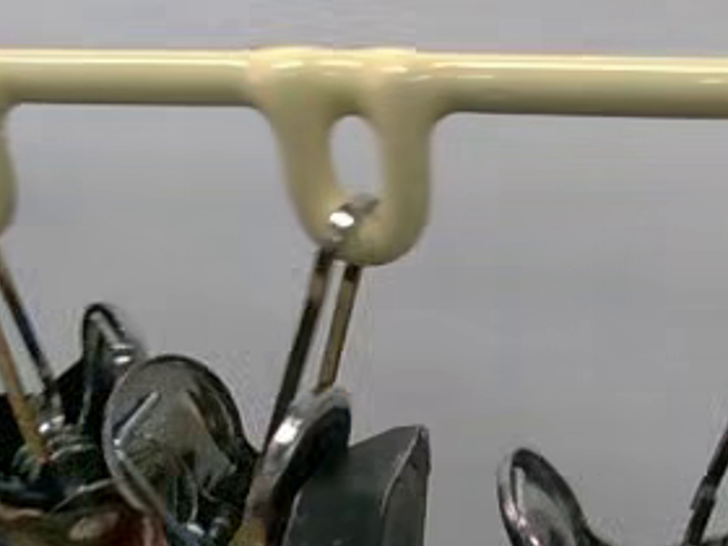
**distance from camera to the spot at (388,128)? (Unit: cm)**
Depth: 10.6 cm.

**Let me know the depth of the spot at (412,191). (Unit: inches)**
Its depth is about 4.4 in.

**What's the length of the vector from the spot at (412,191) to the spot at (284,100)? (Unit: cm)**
About 1.7 cm, straight-line.

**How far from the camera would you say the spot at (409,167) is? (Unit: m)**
Maybe 0.109 m.

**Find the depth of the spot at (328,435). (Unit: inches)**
I'd estimate 3.6 in.

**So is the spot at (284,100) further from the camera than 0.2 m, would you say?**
no

